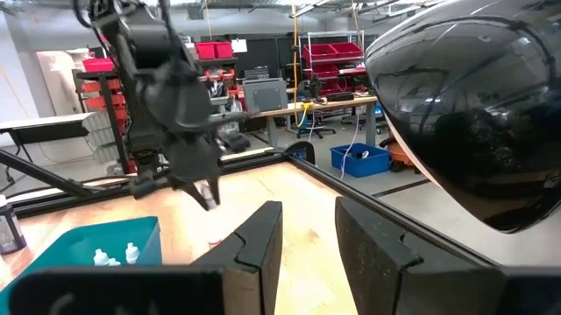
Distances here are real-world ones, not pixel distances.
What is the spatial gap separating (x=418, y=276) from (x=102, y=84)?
2598 millimetres

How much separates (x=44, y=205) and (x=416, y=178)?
2862 mm

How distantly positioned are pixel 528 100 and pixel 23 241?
26.53 inches

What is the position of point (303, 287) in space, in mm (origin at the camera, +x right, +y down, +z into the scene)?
(27, 154, 337)

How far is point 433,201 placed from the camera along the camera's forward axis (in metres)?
2.314

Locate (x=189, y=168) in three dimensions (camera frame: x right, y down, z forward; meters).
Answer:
(-0.116, 0.012, 0.358)

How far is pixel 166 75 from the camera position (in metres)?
0.309

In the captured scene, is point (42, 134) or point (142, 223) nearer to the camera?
point (142, 223)

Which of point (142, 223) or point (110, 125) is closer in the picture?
point (142, 223)

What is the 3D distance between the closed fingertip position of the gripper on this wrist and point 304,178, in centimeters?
56.5

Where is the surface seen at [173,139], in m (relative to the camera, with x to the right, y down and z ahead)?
(-0.132, -0.023, 0.344)

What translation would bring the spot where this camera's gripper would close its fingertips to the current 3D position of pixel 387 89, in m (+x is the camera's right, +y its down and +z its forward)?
(0.036, -0.049, 0.015)

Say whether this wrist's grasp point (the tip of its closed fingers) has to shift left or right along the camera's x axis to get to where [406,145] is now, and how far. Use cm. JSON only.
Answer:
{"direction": "right", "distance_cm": 4.2}

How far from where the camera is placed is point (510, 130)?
0.332ft

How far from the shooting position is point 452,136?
109mm

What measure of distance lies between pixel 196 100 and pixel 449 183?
27.5 cm

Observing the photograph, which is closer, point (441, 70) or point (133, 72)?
point (441, 70)

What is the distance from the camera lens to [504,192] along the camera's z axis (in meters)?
0.114

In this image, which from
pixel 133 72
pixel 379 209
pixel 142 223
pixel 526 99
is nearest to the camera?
pixel 526 99

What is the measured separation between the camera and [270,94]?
2.313 metres

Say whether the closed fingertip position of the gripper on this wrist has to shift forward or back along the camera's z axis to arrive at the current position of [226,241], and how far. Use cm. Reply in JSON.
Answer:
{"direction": "back", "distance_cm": 4.0}

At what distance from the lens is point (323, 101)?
8.357 feet

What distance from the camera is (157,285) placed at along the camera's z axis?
0.035 metres

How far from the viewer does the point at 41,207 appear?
606mm

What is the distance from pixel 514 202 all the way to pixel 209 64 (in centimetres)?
221.0

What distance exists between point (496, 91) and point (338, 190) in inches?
19.47

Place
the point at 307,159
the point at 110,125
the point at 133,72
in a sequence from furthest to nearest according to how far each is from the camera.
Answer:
the point at 110,125 → the point at 307,159 → the point at 133,72
